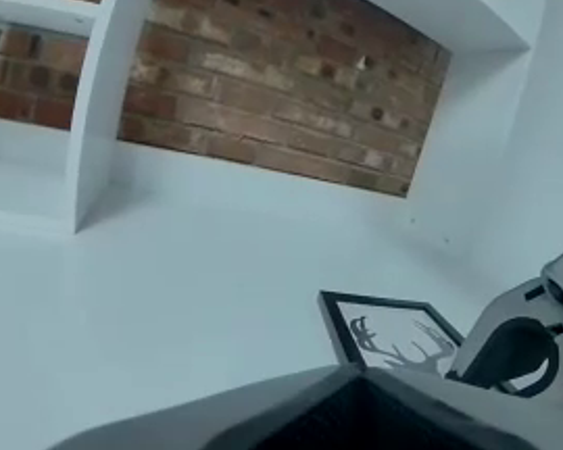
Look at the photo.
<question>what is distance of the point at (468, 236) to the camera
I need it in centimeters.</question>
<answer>approx. 62.2 cm</answer>
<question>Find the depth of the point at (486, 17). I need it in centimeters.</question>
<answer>approx. 44.6 cm</answer>
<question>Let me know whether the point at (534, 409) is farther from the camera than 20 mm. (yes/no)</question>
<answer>yes</answer>
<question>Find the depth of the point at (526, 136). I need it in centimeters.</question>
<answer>approx. 50.7 cm</answer>
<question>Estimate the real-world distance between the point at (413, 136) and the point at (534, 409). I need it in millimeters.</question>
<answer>approx. 911 mm</answer>
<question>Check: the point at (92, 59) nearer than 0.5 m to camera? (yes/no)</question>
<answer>yes</answer>
